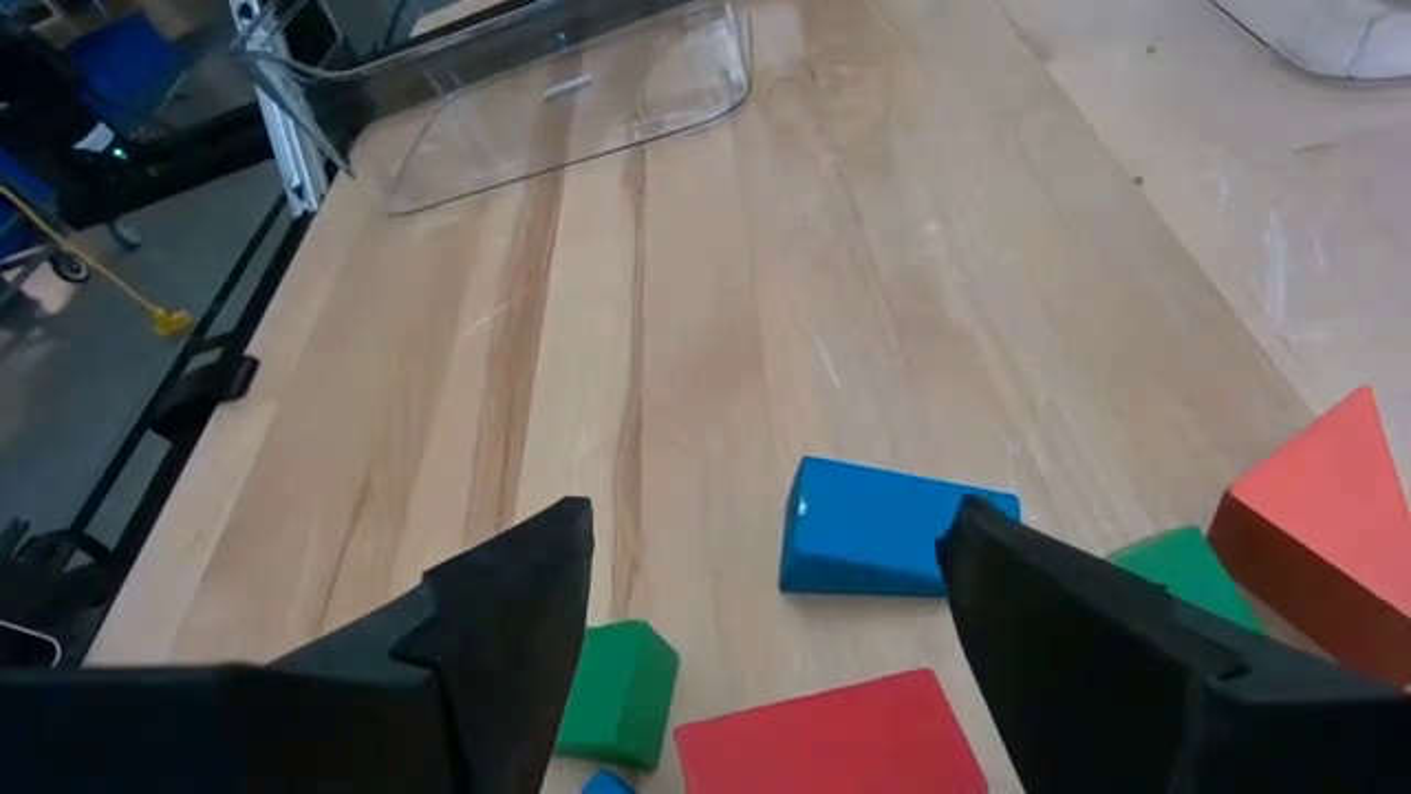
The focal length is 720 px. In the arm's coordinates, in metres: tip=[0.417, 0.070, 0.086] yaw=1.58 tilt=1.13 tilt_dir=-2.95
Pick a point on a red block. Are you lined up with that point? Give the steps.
Red block: at (865, 737)
Going straight down, the gripper lands at: (878, 694)
Gap right in the image: about -0.005 m
Gap up in the image: about -0.009 m
Image right, in the arm's axes = (cos(yaw), sin(yaw)) = (cos(1.58), sin(1.58)) = (-0.009, 1.000)
Image up, in the arm's axes = (-sin(yaw), cos(yaw)) = (-1.000, -0.009)
Move = gap right * image right + gap up * image up = -0.005 * (-0.009, 1.000) + (-0.009) * (-1.000, -0.009) = (0.009, -0.005) m
New position = tip + move = (0.417, 0.070) + (0.009, -0.005) = (0.426, 0.065) m
Distance to move = sqrt(0.009^2 + (-0.005)^2) = 0.010 m
Lined up (within 0.02 m)? 0.010 < 0.02, so yes
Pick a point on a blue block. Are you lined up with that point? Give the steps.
Blue block: at (869, 517)
Going straight down, the gripper lands at: (878, 694)
Gap right in the image: about 0.005 m
Gap up in the image: about 0.043 m
Image right, in the arm's axes = (cos(yaw), sin(yaw)) = (cos(1.58), sin(1.58)) = (-0.009, 1.000)
Image up, in the arm's axes = (-sin(yaw), cos(yaw)) = (-1.000, -0.009)
Move = gap right * image right + gap up * image up = 0.005 * (-0.009, 1.000) + 0.043 * (-1.000, -0.009) = (-0.043, 0.005) m
New position = tip + move = (0.417, 0.070) + (-0.043, 0.005) = (0.374, 0.075) m
Distance to move = sqrt((-0.043)^2 + 0.005^2) = 0.043 m
Lined up (within 0.02 m)? 0.043 >= 0.02, so no
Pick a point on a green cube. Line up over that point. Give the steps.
Green cube: at (625, 680)
Going straight down, the gripper lands at: (878, 694)
Gap right in the image: about -0.059 m
Gap up in the image: about 0.007 m
Image right, in the arm's axes = (cos(yaw), sin(yaw)) = (cos(1.58), sin(1.58)) = (-0.009, 1.000)
Image up, in the arm's axes = (-sin(yaw), cos(yaw)) = (-1.000, -0.009)
Move = gap right * image right + gap up * image up = -0.059 * (-0.009, 1.000) + 0.007 * (-1.000, -0.009) = (-0.006, -0.059) m
New position = tip + move = (0.417, 0.070) + (-0.006, -0.059) = (0.411, 0.011) m
Distance to move = sqrt((-0.006)^2 + (-0.059)^2) = 0.059 m
Lined up to begin with (within 0.02 m)? 0.059 >= 0.02, so no
